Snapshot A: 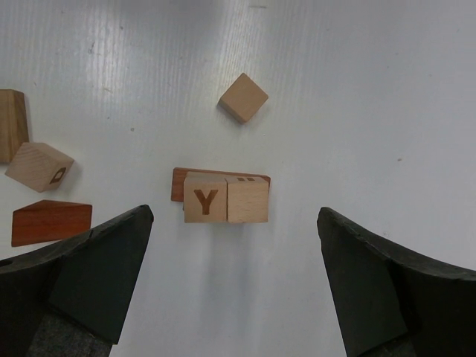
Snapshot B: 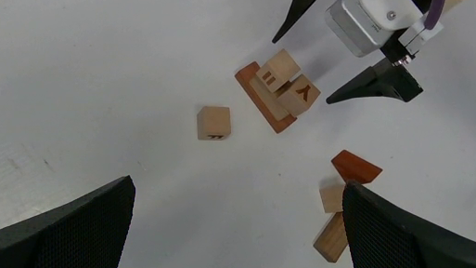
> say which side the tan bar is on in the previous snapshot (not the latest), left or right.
left
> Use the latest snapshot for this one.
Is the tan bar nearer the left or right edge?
right
